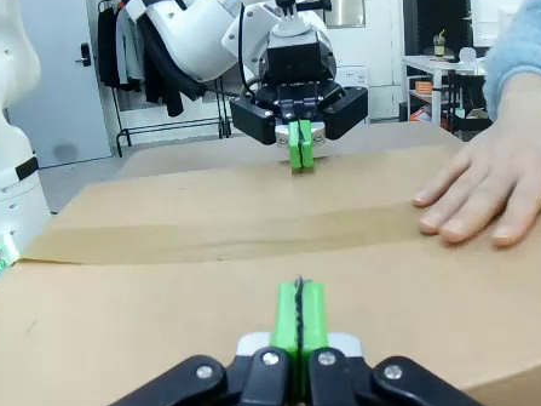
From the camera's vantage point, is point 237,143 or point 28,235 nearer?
point 28,235

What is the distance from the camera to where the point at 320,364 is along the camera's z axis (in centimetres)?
10.5

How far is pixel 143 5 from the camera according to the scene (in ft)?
1.622

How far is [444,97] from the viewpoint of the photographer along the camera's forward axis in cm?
268.3

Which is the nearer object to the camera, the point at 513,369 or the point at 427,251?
the point at 513,369

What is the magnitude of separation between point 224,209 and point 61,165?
417.0cm

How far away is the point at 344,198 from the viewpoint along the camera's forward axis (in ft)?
0.892

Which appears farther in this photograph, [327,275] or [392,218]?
[392,218]

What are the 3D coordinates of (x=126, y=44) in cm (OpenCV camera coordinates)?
(-128.0, -139.3, 350.0)

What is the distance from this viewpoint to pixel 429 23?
3.813 metres

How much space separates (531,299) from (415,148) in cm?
21.5

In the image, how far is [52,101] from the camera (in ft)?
11.789

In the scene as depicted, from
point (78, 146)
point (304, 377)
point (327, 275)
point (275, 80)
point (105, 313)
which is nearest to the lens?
point (304, 377)

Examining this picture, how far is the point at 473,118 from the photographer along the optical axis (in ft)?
8.289

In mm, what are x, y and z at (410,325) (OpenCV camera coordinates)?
(54, 47, 156)

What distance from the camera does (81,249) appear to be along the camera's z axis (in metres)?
0.220

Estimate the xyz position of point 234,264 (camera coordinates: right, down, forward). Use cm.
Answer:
(-1.7, 2.8, 19.6)

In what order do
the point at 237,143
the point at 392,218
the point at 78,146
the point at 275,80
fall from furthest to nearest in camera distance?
1. the point at 78,146
2. the point at 237,143
3. the point at 275,80
4. the point at 392,218

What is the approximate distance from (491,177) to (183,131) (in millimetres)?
4036

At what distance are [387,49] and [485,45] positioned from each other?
4.821ft

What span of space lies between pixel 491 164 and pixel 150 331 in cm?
20.6

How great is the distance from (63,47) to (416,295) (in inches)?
158.53

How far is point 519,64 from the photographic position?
12.05 inches
